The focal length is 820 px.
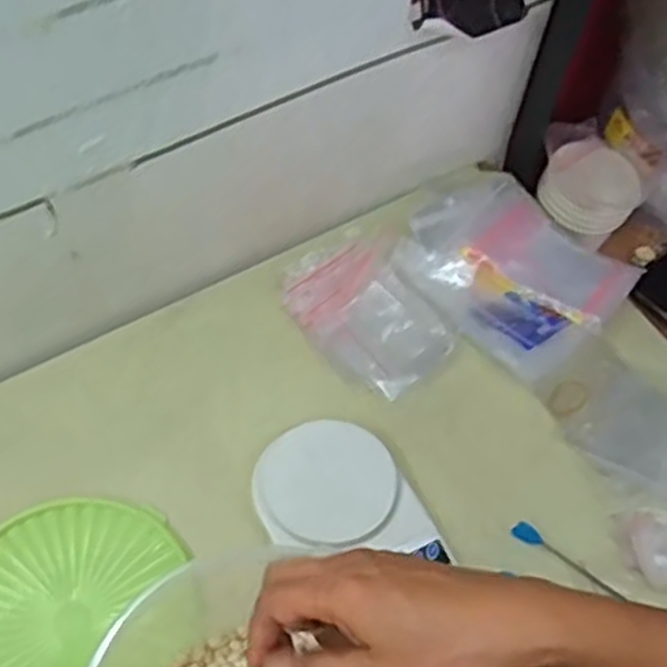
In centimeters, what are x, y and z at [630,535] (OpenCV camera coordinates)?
(26.0, 17.8, 71.2)

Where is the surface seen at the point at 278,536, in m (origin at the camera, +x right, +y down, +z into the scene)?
(-0.046, 0.172, 0.673)

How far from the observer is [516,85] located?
0.884 m

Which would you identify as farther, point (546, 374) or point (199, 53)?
point (546, 374)

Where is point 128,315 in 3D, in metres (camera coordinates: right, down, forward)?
(-0.193, -0.014, 0.774)

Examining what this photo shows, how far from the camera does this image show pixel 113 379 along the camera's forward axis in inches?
30.31

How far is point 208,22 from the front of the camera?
62.8 cm

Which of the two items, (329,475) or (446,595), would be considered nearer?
(446,595)

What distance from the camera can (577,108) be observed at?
3.261ft

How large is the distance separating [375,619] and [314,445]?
373mm

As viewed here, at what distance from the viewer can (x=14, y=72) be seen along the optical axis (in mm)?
569

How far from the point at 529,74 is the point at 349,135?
213 millimetres

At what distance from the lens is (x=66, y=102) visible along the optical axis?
1.994 feet

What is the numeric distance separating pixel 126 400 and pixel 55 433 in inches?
2.82

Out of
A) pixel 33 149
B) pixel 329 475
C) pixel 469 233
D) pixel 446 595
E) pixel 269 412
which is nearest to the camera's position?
pixel 446 595

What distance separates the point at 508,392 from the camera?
0.793 m

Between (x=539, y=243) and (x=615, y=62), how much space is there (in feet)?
0.723

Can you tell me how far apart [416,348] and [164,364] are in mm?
240

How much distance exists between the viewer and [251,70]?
690 millimetres

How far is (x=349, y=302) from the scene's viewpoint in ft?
2.696

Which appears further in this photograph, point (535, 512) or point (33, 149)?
point (535, 512)

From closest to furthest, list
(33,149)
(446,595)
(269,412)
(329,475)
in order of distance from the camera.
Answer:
(446,595), (33,149), (329,475), (269,412)

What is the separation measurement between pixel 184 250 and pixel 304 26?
0.220 metres
